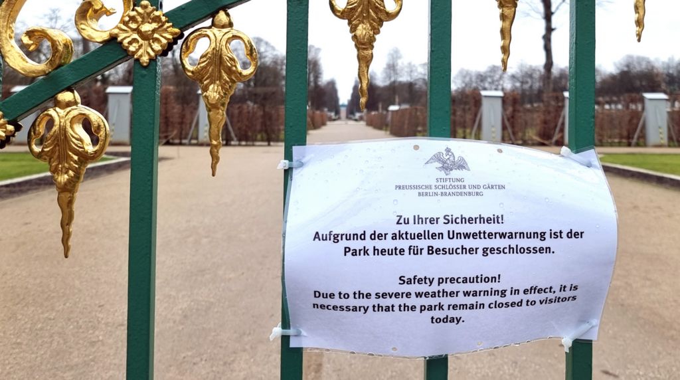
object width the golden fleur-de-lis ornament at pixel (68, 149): 2.6 inches
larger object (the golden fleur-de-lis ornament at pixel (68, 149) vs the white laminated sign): The white laminated sign
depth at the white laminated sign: 23.9 inches
